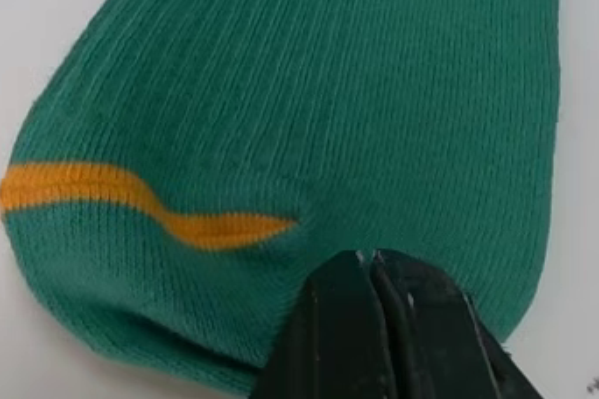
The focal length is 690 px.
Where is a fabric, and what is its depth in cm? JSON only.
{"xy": [316, 76], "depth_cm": 11.3}
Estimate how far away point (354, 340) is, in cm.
6.8
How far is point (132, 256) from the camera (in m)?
0.087
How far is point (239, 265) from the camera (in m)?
0.096
